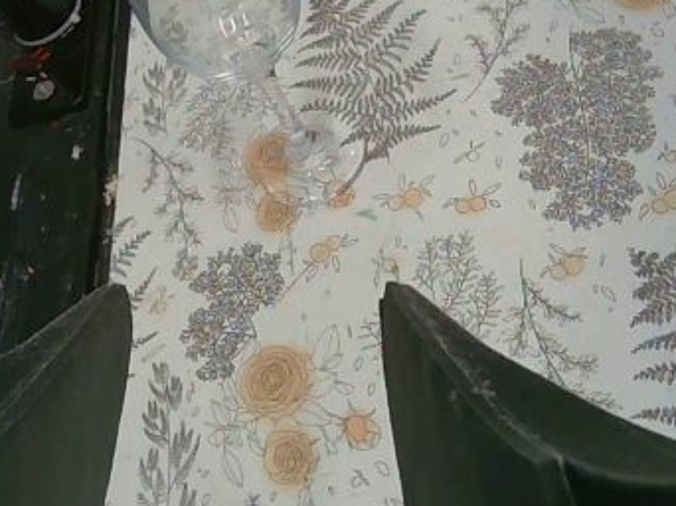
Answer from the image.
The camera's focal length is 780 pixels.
Input: Quick one: depth of the point at [641, 174]?
Output: 412 mm
Input: what depth is the point at [503, 28] at
Output: 483 mm
Input: What is the distance between the point at [503, 28] and the point at [532, 214], measured point to point?
Output: 133 mm
Input: The point at [532, 214] vs the point at [20, 329]: is the first one farther from the camera?
Output: no
Input: How much distance lies between the point at [382, 186] and the point at [641, 174], point to point?
Output: 137 mm
Input: Work out how far the point at [190, 297] is from the camera's viewpoint.
Output: 459 mm
Input: Measure how far the point at [601, 97] and the point at [20, 329] are from each other.
Output: 380 mm
